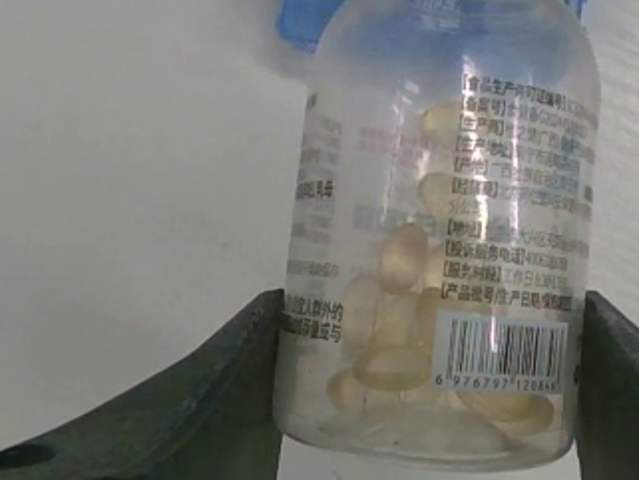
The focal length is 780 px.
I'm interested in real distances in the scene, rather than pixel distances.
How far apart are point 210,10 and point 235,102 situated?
0.03m

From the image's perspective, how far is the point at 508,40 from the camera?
11.7 centimetres

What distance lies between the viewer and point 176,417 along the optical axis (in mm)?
95

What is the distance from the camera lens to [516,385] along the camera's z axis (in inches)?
4.34

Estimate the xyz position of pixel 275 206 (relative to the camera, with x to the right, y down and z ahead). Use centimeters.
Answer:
(-1.3, -1.1, 24.3)

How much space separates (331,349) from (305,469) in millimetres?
129

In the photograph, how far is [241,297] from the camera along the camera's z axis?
0.24m

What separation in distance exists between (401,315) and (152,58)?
0.560ft

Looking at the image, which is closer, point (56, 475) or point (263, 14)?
point (56, 475)

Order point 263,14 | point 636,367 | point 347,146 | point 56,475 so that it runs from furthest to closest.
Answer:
point 263,14, point 347,146, point 636,367, point 56,475

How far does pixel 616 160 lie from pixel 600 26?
41 millimetres

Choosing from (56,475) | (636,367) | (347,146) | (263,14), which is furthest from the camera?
(263,14)

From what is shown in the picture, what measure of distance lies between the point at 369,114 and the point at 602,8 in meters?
0.14

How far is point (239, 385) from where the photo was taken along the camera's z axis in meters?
0.11

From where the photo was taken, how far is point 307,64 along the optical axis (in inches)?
9.58

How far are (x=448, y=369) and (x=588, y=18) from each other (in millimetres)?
155

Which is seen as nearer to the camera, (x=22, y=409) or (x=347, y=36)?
(x=347, y=36)

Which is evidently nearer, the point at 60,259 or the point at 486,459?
the point at 486,459

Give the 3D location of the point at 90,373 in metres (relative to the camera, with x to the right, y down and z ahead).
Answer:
(-0.069, 0.041, 0.254)

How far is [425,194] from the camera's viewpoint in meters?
0.12

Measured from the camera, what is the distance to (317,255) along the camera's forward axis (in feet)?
0.40

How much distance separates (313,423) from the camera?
0.389 feet

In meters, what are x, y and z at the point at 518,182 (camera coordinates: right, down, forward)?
(0.030, -0.009, 0.114)
